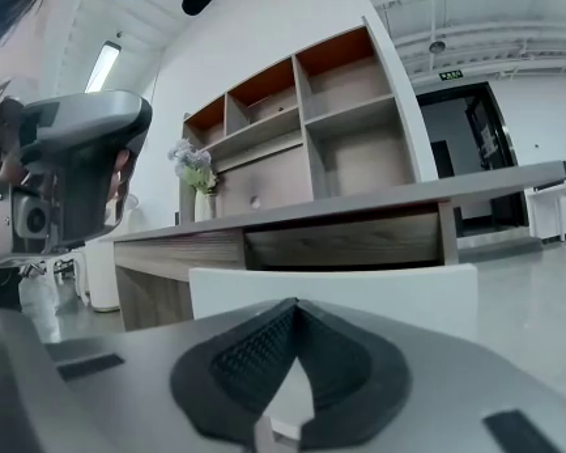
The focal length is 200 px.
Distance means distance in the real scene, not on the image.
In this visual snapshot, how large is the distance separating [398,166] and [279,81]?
54.0 centimetres

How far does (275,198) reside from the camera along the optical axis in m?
0.720

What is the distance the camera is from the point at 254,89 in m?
0.676

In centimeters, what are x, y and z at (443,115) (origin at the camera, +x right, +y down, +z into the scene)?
(292.3, -199.9, 256.6)

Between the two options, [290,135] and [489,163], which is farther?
[489,163]

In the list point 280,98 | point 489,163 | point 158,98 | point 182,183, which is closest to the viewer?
point 280,98

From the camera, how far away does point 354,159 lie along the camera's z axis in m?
0.553

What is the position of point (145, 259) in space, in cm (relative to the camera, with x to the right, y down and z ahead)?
(-29.0, 7.4, 38.3)

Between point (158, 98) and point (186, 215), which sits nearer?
point (186, 215)

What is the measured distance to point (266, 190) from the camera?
744 millimetres

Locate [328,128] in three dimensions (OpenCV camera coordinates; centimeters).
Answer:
(13.0, -28.5, 52.2)

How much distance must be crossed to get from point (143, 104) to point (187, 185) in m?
0.839

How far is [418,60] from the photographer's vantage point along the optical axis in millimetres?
1815

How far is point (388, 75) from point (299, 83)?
0.270 m

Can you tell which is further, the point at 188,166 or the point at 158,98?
the point at 158,98

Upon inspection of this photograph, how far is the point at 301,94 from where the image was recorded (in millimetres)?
501

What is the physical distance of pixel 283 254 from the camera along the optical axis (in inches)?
8.43

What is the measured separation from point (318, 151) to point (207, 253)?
453 mm

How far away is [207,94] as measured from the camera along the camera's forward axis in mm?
1012

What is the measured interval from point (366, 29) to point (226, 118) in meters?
0.568

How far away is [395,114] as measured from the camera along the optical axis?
0.428 metres

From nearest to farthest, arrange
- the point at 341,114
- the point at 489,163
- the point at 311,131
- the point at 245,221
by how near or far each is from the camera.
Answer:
the point at 245,221, the point at 341,114, the point at 311,131, the point at 489,163

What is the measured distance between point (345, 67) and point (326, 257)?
71.1 cm
